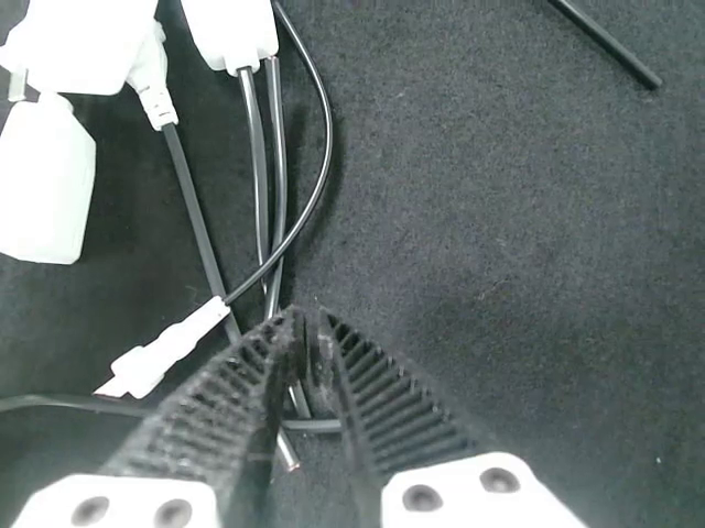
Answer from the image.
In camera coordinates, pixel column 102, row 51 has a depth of 15.4 centimeters.
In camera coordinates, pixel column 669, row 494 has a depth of 16.3 centimeters.
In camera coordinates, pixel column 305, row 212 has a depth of 17.1 centimeters.
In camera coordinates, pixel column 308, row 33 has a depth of 18.9 centimeters.
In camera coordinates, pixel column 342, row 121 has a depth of 18.5 centimeters.
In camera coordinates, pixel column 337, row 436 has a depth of 17.0 centimeters.
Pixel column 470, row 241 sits 17.7 centimeters from the camera.
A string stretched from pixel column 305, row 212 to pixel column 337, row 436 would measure 7.7 centimeters.
